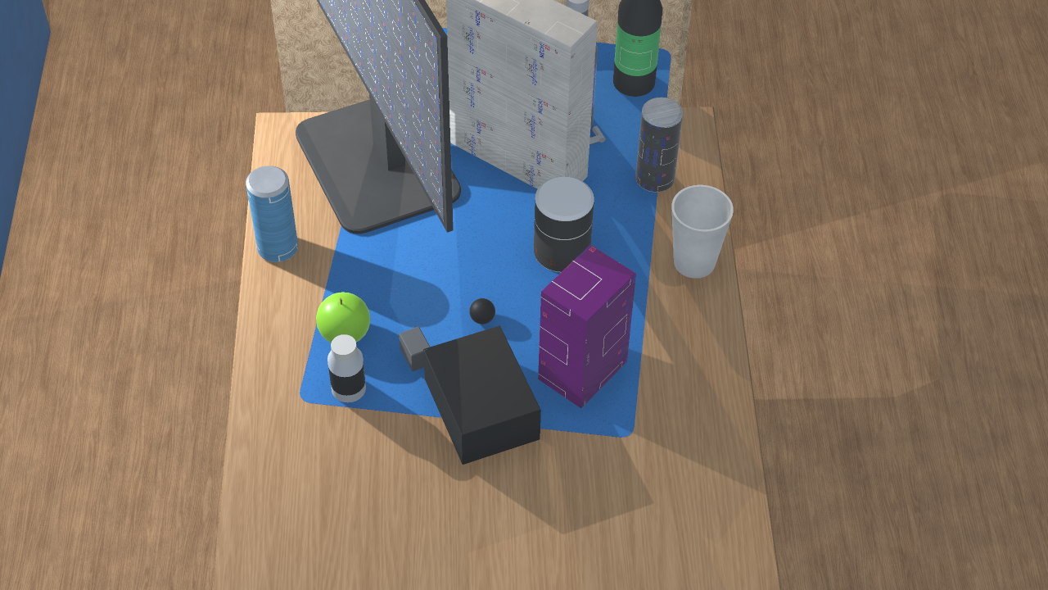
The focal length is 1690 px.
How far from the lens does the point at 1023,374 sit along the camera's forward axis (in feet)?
9.988

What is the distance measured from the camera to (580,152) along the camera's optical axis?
2.216 metres

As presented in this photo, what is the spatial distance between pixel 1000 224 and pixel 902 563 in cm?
79.9

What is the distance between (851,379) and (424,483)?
1.269m

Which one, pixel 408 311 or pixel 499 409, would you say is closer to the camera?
pixel 499 409

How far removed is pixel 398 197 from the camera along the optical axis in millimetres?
2241

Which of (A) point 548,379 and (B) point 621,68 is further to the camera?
(B) point 621,68

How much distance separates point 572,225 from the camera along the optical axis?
2102 millimetres

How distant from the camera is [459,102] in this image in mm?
2238

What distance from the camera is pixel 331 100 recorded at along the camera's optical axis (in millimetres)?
2798

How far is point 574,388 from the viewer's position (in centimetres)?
202.7

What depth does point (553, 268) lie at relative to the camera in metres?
2.169

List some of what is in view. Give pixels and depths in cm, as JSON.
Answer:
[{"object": "bottle", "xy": [346, 369], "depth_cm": 199.8}, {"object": "ball", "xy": [482, 310], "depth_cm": 210.0}]

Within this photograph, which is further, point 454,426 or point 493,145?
point 493,145

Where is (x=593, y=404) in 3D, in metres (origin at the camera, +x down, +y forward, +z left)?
(0.133, 2.051, -0.084)

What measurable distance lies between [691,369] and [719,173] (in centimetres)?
33.2

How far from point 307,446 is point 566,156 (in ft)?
1.660

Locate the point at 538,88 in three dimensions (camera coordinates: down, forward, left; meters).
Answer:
(-0.259, 2.119, -0.018)
